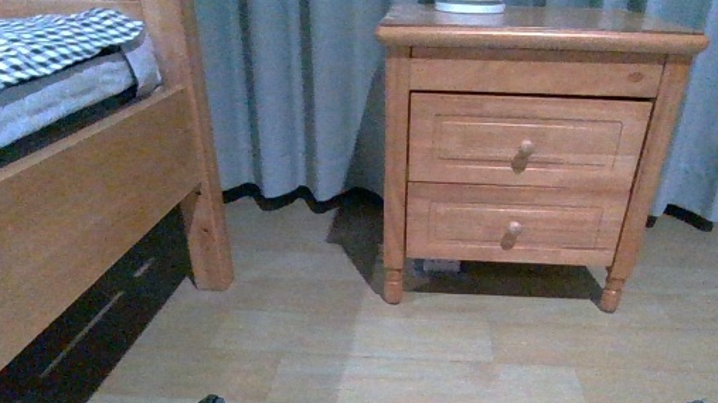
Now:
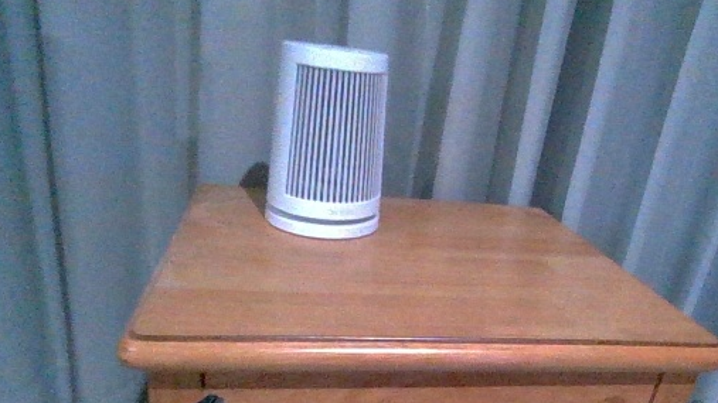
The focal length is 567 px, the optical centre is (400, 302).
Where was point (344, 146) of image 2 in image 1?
out of view
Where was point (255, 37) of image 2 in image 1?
out of view
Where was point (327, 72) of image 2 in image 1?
out of view
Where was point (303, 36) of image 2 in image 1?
out of view
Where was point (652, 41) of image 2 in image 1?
out of view
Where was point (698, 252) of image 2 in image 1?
out of view
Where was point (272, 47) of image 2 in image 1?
out of view
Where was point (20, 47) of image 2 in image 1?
out of view
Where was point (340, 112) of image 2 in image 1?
out of view
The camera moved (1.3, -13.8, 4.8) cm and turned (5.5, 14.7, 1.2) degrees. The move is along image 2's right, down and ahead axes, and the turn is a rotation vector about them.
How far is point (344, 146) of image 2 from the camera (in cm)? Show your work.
In image 1: out of view, so can't triangulate
Depth: about 54.6 cm
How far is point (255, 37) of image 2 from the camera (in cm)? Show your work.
In image 1: out of view, so can't triangulate
Depth: about 67.0 cm
